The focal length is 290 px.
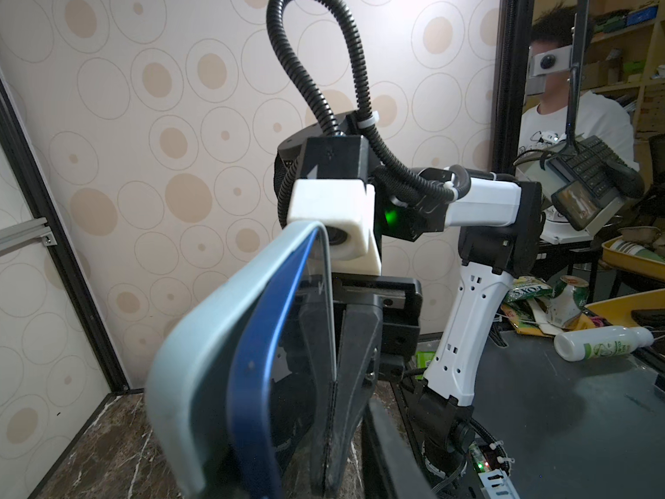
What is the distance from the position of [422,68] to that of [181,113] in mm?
506

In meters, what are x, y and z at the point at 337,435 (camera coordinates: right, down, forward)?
(0.002, 0.079, 0.132)

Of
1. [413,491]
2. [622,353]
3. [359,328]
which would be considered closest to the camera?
[413,491]

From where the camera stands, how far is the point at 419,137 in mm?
647

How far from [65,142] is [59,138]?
14 mm

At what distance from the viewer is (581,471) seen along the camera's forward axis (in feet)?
1.57

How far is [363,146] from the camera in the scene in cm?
13.0

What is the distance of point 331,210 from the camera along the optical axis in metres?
0.12

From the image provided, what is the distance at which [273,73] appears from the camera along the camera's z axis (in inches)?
23.00

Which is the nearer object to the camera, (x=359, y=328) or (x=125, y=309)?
(x=359, y=328)

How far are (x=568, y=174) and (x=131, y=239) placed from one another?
3.242 feet

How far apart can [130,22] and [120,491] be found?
2.698 ft

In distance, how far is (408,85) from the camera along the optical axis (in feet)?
2.01

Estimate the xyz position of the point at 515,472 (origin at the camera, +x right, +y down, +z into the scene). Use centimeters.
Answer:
(29.4, 33.7, 48.6)

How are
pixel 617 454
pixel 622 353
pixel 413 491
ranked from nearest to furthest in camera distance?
pixel 413 491 < pixel 617 454 < pixel 622 353

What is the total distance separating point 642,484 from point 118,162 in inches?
42.04

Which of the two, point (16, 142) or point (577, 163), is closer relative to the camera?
point (16, 142)

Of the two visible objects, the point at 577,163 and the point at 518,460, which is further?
the point at 577,163

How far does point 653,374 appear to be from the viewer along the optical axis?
24.73 inches

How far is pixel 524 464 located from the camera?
0.49m

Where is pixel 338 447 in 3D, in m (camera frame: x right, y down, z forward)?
(0.002, 0.083, 0.130)

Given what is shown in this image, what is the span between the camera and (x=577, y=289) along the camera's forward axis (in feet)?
2.35

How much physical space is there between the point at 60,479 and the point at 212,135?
706 mm
